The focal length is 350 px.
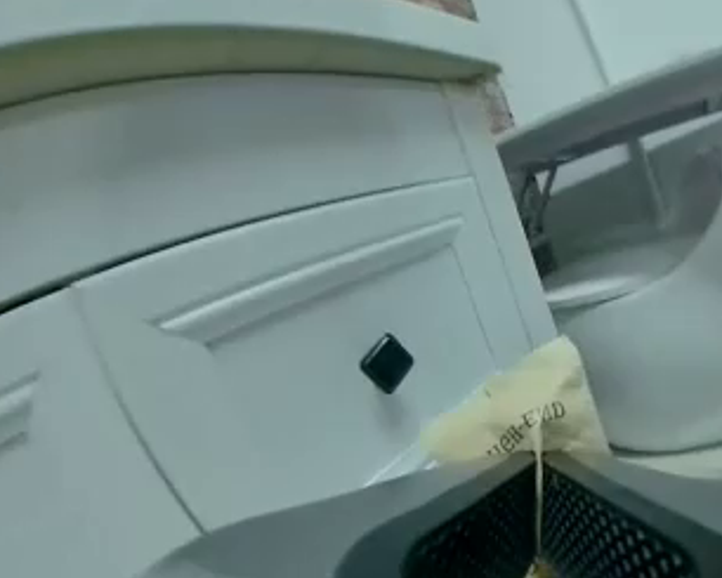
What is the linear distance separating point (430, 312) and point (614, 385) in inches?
21.26

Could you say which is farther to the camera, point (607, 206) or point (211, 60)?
point (607, 206)

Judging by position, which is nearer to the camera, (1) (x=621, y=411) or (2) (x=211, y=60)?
(2) (x=211, y=60)

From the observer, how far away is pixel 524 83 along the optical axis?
97.0 centimetres

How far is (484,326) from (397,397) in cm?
10.3

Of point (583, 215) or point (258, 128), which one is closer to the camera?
point (258, 128)

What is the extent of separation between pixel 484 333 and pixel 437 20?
0.27 m

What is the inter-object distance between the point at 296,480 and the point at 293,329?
0.09m

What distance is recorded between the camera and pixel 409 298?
0.860 feet

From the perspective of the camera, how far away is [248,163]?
0.22 metres

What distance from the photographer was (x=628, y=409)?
0.55 m

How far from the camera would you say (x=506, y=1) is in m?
0.91

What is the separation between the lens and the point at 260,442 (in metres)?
0.20

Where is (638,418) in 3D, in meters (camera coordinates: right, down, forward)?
(0.523, 0.282, 0.543)

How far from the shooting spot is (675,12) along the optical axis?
542mm

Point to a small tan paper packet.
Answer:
(522, 421)

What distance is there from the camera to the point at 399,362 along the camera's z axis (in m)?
0.24

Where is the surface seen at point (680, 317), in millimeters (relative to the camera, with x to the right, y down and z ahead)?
(526, 60, 437)
